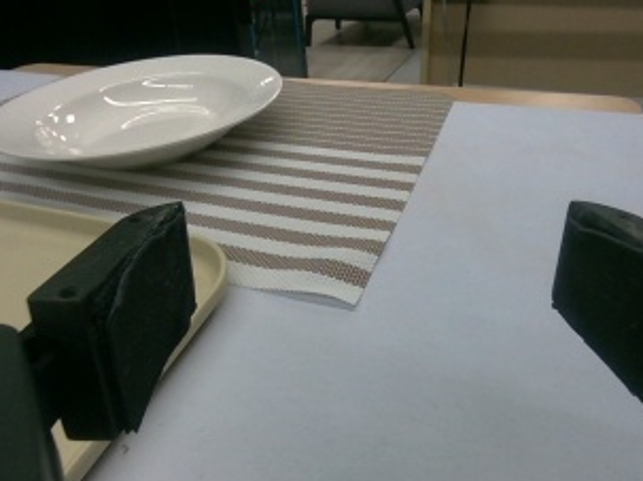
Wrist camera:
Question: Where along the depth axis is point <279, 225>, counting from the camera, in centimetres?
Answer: 25.9 centimetres from the camera.

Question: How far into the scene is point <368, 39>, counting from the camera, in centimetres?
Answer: Maybe 343.1 centimetres.

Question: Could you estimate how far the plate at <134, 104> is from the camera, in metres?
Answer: The depth is 0.409 metres.

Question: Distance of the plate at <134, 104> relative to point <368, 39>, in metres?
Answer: Around 3.368 metres, point to point.

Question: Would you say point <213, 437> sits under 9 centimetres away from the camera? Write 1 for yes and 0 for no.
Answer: 0

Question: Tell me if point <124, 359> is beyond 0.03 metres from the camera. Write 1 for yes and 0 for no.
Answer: 1

